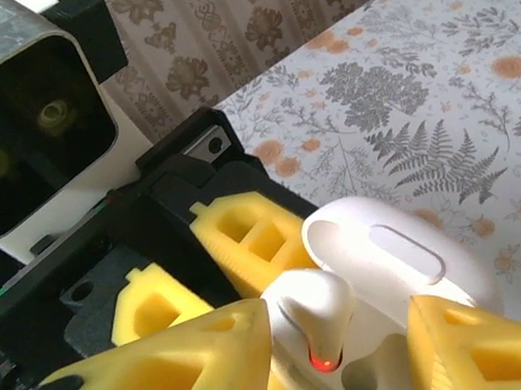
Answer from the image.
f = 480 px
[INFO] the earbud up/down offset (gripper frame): 0.007m up
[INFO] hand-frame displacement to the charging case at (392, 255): 0.011m to the right, 0.012m up, 0.005m forward
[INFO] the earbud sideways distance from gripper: 0.004m to the left
